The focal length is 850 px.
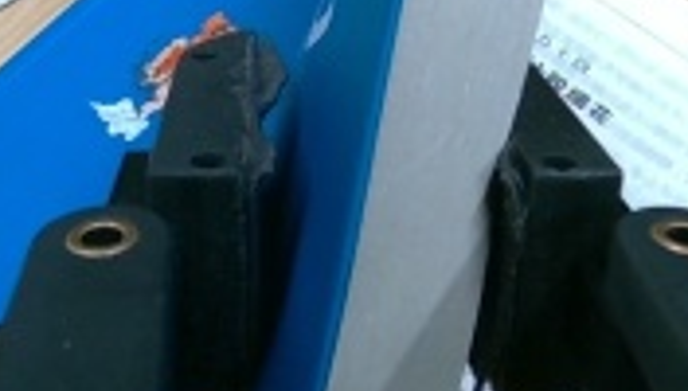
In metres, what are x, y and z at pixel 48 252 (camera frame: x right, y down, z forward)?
(-0.026, 0.005, 0.073)

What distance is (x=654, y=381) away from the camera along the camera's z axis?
0.228ft

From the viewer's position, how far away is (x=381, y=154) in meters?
0.080

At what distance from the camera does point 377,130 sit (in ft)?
0.259

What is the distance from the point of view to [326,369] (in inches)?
3.27

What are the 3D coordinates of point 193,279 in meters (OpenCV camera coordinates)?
(-0.015, 0.008, 0.082)

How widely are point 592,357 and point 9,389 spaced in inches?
2.11

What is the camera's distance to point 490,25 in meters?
0.080

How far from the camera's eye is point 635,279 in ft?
0.239

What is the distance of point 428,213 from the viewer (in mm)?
84

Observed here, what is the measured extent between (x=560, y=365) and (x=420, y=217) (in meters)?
0.021

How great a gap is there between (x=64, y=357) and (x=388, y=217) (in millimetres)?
33

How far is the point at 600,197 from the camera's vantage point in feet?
0.266

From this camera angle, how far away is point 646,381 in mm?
70

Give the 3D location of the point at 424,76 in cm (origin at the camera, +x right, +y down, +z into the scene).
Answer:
(0.7, -1.1, 7.9)
